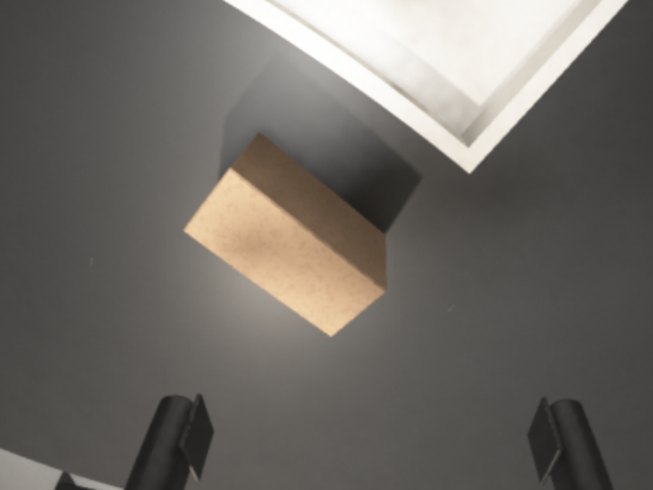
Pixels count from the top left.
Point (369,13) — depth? about 0.174 meters
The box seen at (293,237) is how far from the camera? about 0.179 meters
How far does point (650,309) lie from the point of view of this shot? about 0.235 meters
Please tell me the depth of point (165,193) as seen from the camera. about 0.229 meters
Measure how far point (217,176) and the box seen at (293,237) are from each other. about 0.067 meters
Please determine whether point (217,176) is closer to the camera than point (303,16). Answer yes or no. no
